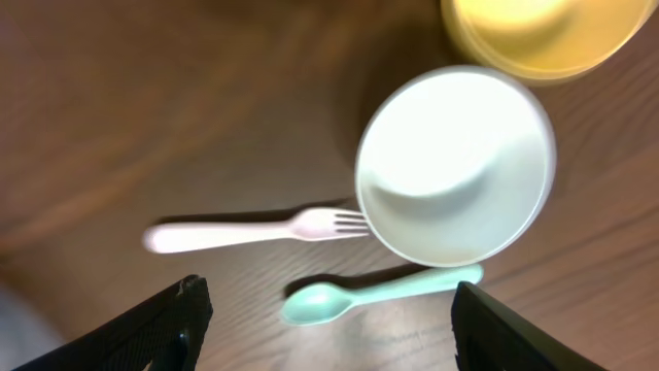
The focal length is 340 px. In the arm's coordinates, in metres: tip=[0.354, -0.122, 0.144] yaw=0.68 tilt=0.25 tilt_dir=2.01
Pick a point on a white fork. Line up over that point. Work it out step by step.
White fork: pixel (321, 223)
Spot straight below the gripper: (314, 193)
Offset right in the image ≈ 0.005 m
Offset up in the image ≈ -0.021 m
Image right, in the arm's axes = (cos(yaw), sin(yaw)) = (cos(0.68), sin(0.68)) = (0.778, 0.629)
Image up, in the arm's axes = (-sin(yaw), cos(yaw)) = (-0.629, 0.778)
Move = offset right × image right + offset up × image up = 0.005 × (0.778, 0.629) + (-0.021) × (-0.629, 0.778) = (0.017, -0.013) m
Target = tip + move = (0.354, -0.122) + (0.017, -0.013) = (0.371, -0.135) m
Length of the move = √(0.017² + (-0.013)²) = 0.021 m
Lined up before moving (within 0.02 m)? 0.021 ≥ 0.02, so no
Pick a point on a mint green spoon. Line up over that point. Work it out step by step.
Mint green spoon: pixel (319, 303)
Spot straight below the gripper: (314, 193)
Offset right in the image ≈ 0.003 m
Offset up in the image ≈ -0.086 m
Image right, in the arm's axes = (cos(yaw), sin(yaw)) = (cos(0.68), sin(0.68)) = (0.778, 0.629)
Image up, in the arm's axes = (-sin(yaw), cos(yaw)) = (-0.629, 0.778)
Move = offset right × image right + offset up × image up = 0.003 × (0.778, 0.629) + (-0.086) × (-0.629, 0.778) = (0.056, -0.065) m
Target = tip + move = (0.354, -0.122) + (0.056, -0.065) = (0.410, -0.187) m
Length of the move = √(0.056² + (-0.065)²) = 0.086 m
Lined up before moving (within 0.02 m)? 0.086 ≥ 0.02, so no
